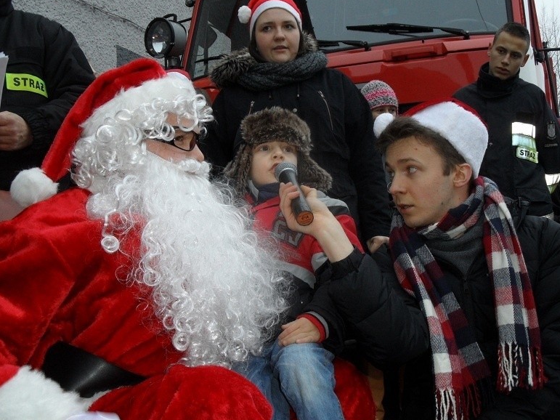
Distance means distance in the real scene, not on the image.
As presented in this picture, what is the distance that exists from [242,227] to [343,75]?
48.2 inches

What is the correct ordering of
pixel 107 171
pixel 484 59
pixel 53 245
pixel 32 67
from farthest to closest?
pixel 484 59 → pixel 32 67 → pixel 107 171 → pixel 53 245

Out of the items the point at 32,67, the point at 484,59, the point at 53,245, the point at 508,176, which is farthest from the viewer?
the point at 484,59

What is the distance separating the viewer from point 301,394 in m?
1.90

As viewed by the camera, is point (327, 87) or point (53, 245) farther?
point (327, 87)

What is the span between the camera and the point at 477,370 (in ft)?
7.04

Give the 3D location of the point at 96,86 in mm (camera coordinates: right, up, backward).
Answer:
(-647, 436, -2213)

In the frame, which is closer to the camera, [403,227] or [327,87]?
[403,227]

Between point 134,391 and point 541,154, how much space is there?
9.90ft

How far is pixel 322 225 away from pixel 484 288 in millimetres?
643

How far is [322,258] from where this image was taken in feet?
7.75

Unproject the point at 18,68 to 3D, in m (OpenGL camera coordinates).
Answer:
(-1.13, 0.61, -2.73)

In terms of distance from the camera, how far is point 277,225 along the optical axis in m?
2.54

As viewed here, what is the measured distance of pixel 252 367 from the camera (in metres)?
2.12

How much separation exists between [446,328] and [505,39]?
2.38 m

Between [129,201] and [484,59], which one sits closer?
[129,201]

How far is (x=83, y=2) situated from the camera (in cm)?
712

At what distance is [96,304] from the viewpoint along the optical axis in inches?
72.0

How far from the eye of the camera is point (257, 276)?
2.20 metres

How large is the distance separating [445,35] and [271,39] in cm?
209

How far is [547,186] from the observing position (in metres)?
3.90

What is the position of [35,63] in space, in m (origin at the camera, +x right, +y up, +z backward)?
(-1.08, 0.64, -2.77)

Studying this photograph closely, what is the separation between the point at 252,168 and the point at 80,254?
1189 millimetres
